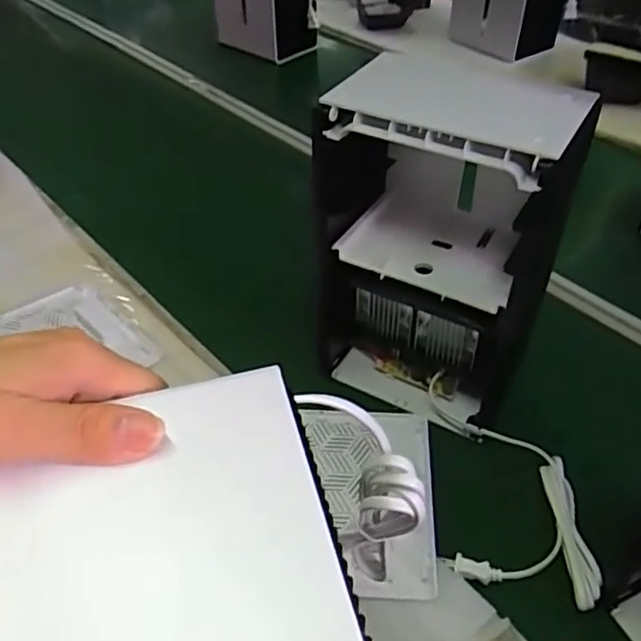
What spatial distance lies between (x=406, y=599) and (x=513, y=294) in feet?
0.921

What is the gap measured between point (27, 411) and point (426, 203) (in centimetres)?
52.6

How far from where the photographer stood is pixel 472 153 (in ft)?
1.586

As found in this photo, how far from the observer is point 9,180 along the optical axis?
1.080m

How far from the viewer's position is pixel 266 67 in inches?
61.20

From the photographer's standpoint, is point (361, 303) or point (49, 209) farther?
point (49, 209)

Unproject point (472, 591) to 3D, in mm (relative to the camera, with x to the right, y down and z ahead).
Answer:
(134, 239, 549)

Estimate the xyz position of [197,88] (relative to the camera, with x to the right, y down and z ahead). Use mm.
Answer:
(-273, -515, 1383)

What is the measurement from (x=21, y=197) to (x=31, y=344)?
0.902 meters

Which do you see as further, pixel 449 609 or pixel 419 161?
pixel 419 161

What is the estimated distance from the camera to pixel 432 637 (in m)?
0.525

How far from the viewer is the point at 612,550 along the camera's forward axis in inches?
21.03

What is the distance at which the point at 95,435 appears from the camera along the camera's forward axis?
0.243 meters

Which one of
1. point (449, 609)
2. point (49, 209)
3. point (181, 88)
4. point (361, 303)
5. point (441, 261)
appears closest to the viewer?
point (449, 609)

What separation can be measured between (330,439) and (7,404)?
452 mm

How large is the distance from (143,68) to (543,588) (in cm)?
139.2

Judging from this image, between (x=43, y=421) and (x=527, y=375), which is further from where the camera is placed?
(x=527, y=375)

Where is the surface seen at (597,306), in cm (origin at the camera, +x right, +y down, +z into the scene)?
(36.9, -1.9, 83.1)

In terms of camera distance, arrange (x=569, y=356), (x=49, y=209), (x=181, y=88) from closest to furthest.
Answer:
(x=569, y=356) → (x=49, y=209) → (x=181, y=88)

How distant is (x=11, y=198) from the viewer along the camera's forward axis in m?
1.052

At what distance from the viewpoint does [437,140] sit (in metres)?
0.491

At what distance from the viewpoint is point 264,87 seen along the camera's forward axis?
1.611m

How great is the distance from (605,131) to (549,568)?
865 mm
